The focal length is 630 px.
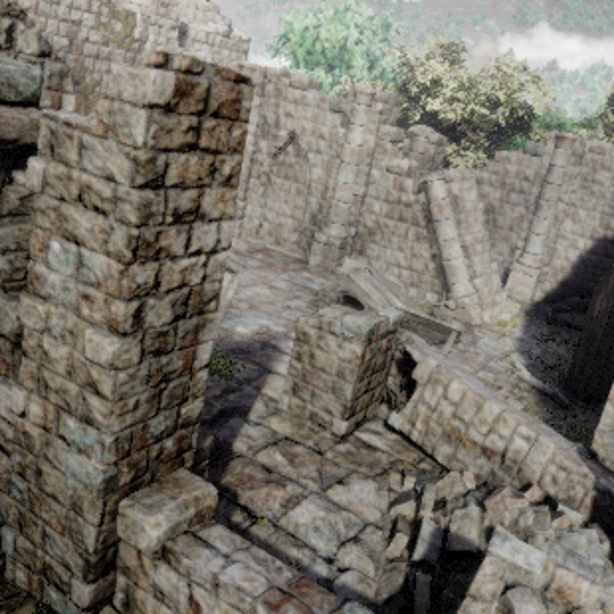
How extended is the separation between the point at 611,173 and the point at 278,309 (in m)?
12.7

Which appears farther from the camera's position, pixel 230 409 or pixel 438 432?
pixel 230 409

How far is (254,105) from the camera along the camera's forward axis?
859 inches

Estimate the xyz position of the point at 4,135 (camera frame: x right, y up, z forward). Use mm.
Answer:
(-3185, 1855, 7053)

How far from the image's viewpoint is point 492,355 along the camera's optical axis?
16.1 metres

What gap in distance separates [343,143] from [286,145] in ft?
8.48

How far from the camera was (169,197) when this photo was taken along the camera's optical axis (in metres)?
5.73

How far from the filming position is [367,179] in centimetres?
2006

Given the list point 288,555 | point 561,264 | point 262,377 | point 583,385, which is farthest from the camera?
point 561,264

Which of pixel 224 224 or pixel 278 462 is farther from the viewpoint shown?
pixel 278 462

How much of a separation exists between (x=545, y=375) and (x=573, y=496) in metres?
6.76

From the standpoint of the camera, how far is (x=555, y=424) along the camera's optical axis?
12.8 m

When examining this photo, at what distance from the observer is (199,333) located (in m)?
6.73

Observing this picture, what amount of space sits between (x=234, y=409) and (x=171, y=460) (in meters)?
4.18

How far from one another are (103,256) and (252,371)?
7.29 m

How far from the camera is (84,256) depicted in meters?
5.91

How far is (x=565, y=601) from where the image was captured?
16.8ft

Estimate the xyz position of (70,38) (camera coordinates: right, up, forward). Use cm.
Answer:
(-777, 901, 2162)

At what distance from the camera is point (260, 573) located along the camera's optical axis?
6328mm

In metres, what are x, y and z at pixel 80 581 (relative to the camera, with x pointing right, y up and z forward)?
(-2.21, -2.71, 6.72)

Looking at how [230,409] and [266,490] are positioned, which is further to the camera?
[230,409]

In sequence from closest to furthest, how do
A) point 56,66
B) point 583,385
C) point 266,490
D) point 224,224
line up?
point 224,224 < point 266,490 < point 56,66 < point 583,385

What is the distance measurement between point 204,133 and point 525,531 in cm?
626
